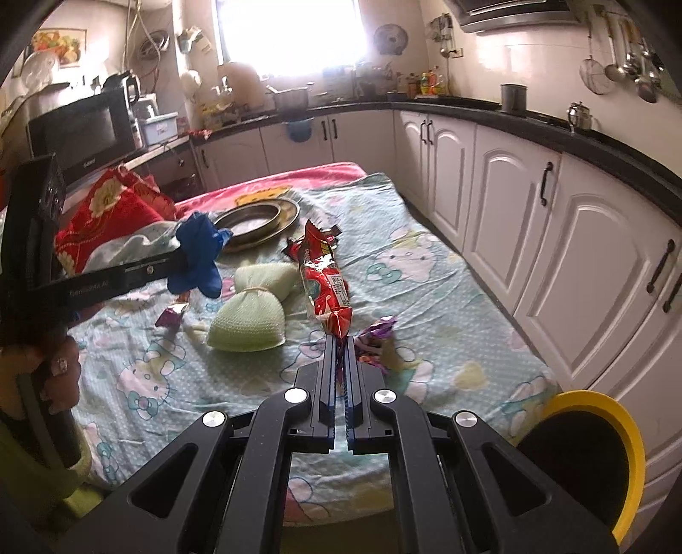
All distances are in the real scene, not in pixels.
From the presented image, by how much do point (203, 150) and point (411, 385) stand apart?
1.708 meters

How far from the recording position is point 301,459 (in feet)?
0.543

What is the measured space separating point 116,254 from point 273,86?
6.160 ft

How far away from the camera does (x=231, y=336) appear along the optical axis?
0.243 meters

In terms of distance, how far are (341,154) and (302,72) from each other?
0.885 m

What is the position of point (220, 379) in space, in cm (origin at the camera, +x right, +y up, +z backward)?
(-11.9, -10.0, -22.9)

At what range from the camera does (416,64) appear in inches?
60.34

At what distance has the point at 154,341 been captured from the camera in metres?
0.274

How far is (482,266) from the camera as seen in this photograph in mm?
956

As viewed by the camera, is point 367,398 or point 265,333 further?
point 265,333

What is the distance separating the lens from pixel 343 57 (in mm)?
1507

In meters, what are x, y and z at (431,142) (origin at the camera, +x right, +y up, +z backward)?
(0.456, 0.675, -1.104)

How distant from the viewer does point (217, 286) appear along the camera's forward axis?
0.189 m

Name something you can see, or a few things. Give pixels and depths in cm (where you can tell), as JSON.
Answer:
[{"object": "purple wrapper", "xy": [375, 337], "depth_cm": 22.0}, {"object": "long red snack wrapper", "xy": [324, 277], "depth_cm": 15.1}, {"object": "green mesh pouch", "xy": [252, 311]}, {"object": "yellow-rimmed bin", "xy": [597, 452]}]

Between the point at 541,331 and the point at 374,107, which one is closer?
the point at 541,331

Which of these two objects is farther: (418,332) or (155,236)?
(155,236)

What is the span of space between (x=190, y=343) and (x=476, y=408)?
0.310 m

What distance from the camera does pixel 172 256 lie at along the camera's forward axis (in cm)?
16.4
